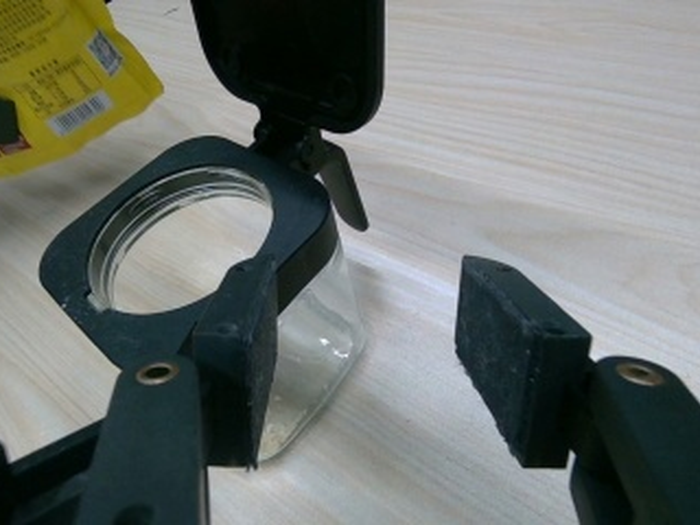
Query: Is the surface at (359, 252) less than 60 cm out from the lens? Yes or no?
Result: yes
